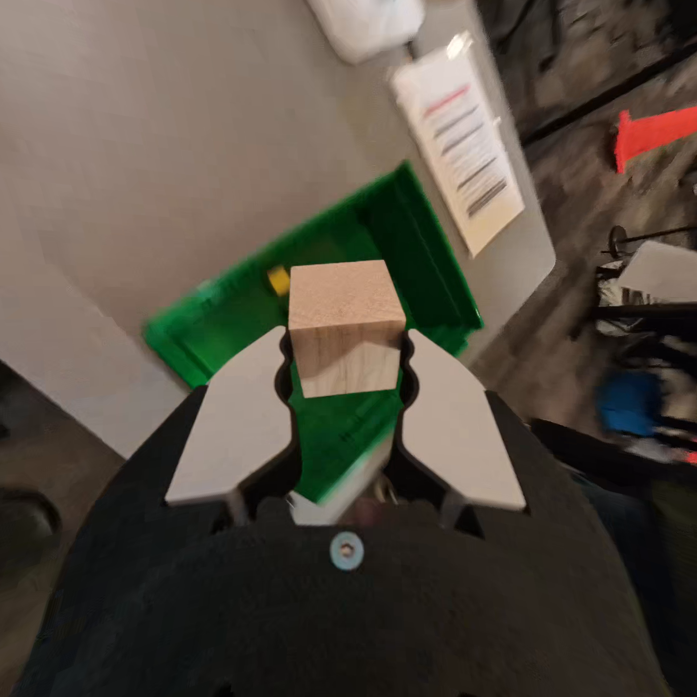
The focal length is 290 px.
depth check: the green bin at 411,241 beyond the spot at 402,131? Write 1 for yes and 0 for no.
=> 0
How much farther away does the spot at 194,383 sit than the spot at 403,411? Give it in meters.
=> 0.171 m
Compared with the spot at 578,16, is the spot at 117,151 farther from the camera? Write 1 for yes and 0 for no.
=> 0
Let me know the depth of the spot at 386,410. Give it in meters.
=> 0.330 m
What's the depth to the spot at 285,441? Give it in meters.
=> 0.074 m
